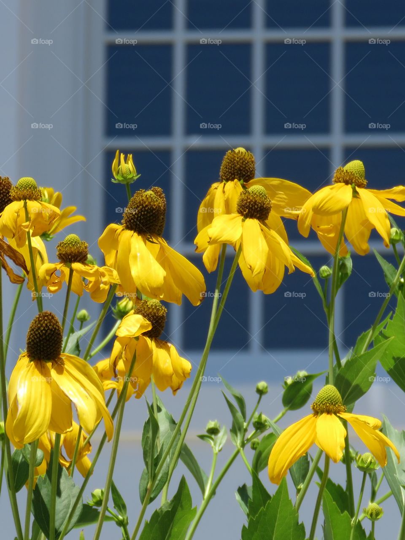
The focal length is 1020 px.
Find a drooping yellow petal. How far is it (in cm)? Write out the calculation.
Position in the image: (291, 447)
Edge pixels: (269, 478), (314, 415)
Size in pixels = sqrt((314 - 269)**2 + (478 - 415)**2) = 77 px
Actual size ~ 4.5 cm
Depth = focal length * actual size / size in pixels = 1020 * 4.5 / 77 = 59.6 cm
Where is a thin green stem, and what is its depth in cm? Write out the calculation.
Position in the image: (335, 292)
Edge pixels: (330, 383), (346, 208)
Size in pixels = sqrt((346 - 330)**2 + (383 - 208)**2) = 176 px
Actual size ~ 11.1 cm
Depth = focal length * actual size / size in pixels = 1020 * 11.1 / 176 = 64.3 cm
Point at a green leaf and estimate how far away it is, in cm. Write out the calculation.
Position in the image: (358, 374)
Edge pixels: (341, 398), (387, 339)
Size in pixels = sqrt((387 - 341)**2 + (398 - 339)**2) = 75 px
Actual size ~ 4.5 cm
Depth = focal length * actual size / size in pixels = 1020 * 4.5 / 75 = 61.2 cm
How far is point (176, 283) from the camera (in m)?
0.62
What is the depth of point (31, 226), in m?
0.68
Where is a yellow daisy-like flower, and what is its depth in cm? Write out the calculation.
Position in the image: (52, 387)
Edge pixels: (43, 312), (57, 432)
Size in pixels = sqrt((57 - 43)**2 + (432 - 312)**2) = 121 px
Actual size ~ 6.6 cm
Depth = focal length * actual size / size in pixels = 1020 * 6.6 / 121 = 55.6 cm
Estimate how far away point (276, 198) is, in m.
0.69
